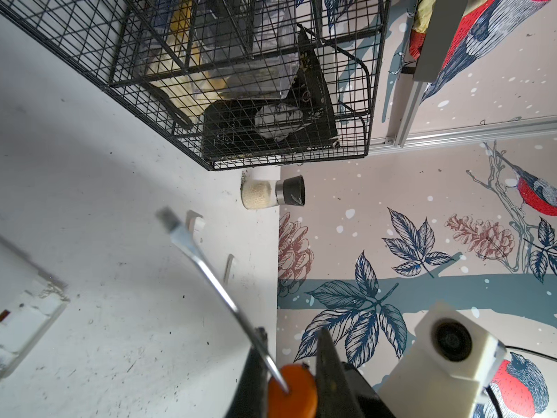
What's the camera depth reading for point (x=203, y=196), in meters? Number only.
0.373
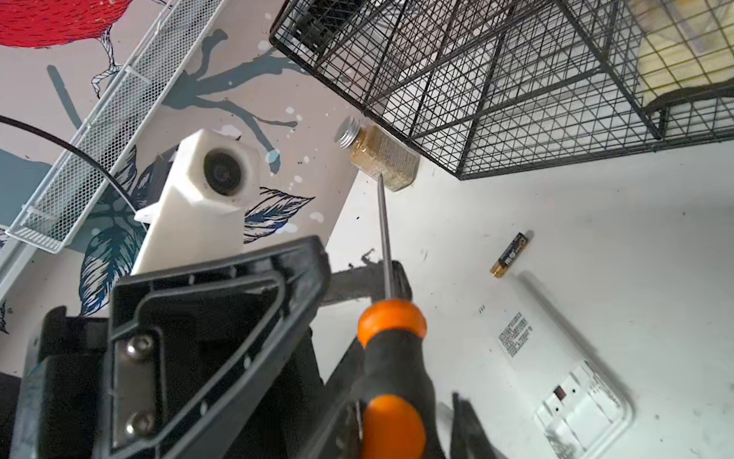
What's the camera depth reading for point (x=409, y=308), in meters? Number only.
0.109
